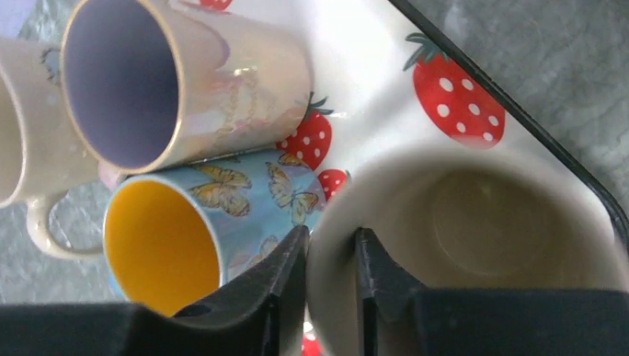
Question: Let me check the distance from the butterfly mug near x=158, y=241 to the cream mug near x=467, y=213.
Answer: 182 millimetres

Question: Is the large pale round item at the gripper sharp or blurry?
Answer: Blurry

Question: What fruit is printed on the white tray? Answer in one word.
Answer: Strawberries

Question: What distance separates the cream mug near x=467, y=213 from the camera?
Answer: 224 millimetres

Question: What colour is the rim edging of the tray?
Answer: Black

